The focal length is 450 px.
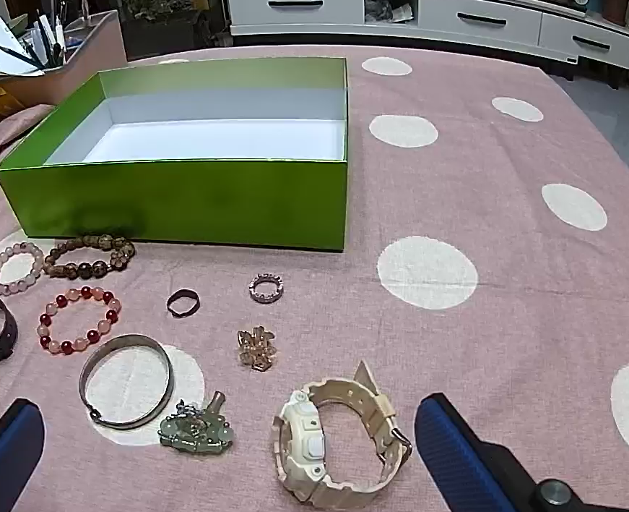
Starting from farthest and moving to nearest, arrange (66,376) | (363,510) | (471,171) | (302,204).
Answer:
(471,171)
(302,204)
(66,376)
(363,510)

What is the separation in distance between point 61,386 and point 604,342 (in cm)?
36.3

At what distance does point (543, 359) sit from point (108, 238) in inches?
12.77

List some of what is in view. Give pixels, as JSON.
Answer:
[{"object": "cream watch", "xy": [335, 443]}]

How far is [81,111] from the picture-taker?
1.331ft

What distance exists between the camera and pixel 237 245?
325 millimetres

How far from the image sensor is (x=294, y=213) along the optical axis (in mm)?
298

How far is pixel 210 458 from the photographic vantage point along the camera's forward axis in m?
0.209

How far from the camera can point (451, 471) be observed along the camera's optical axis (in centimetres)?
9.4

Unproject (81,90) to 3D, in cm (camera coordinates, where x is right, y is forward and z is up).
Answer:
(-23.8, 39.9, 17.9)

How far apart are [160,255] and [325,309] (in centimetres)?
13.0

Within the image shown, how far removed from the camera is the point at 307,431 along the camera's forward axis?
18.1 cm

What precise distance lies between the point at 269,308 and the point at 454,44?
78.09 inches

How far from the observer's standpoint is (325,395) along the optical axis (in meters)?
0.228

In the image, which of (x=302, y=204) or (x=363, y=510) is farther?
(x=302, y=204)

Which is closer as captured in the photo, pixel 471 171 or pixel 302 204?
pixel 302 204

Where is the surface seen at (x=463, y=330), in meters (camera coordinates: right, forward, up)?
(0.097, 0.271, -0.046)

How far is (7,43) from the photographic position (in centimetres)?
50.2
